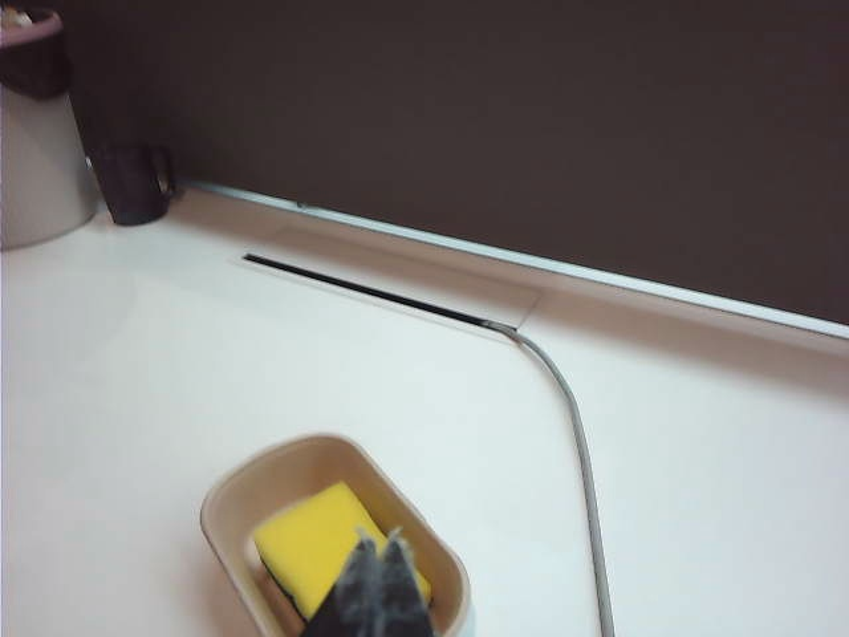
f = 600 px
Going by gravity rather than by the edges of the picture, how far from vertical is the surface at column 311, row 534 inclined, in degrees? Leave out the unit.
88
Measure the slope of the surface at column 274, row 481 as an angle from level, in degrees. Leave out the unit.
72
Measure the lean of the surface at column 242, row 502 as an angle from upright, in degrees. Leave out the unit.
18
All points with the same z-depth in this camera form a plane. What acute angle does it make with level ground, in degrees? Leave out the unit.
55
